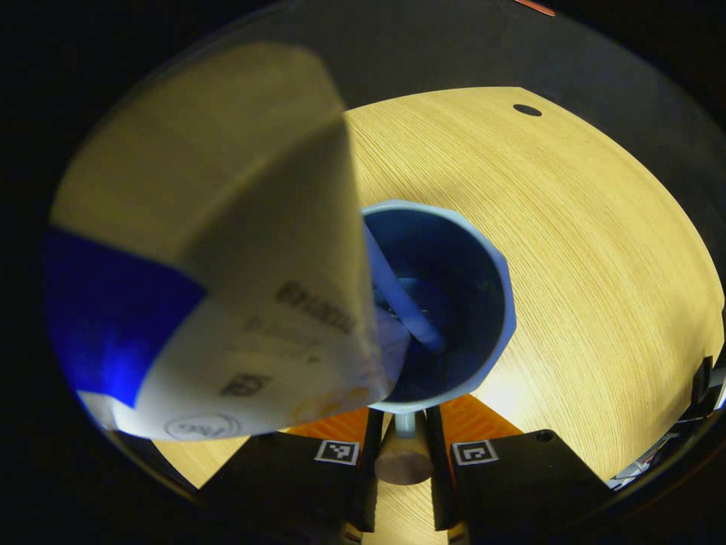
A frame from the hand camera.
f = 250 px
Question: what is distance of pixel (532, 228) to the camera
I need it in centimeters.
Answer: around 18.9cm

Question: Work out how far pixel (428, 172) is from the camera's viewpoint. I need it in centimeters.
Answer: around 24.5cm

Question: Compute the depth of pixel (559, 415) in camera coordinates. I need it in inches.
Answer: around 4.8in

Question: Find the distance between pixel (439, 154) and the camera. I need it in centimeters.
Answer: around 25.3cm

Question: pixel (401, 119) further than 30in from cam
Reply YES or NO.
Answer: NO

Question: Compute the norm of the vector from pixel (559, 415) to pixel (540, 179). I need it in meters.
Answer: around 0.286m

